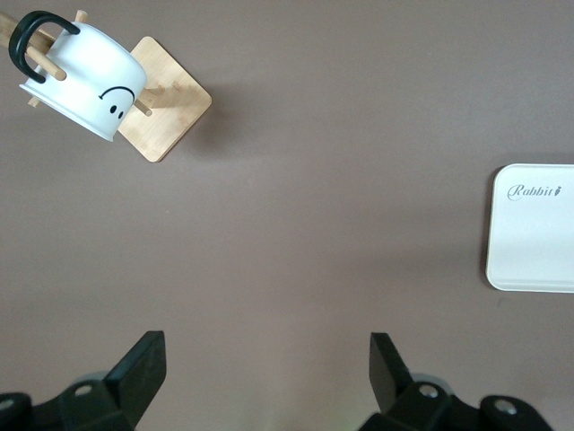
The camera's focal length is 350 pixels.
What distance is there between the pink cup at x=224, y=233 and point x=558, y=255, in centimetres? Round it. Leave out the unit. not in the image
How far are the cup at x=85, y=77 and point x=183, y=139 from each other, in centimetres? Round it. Leave out the unit. 29
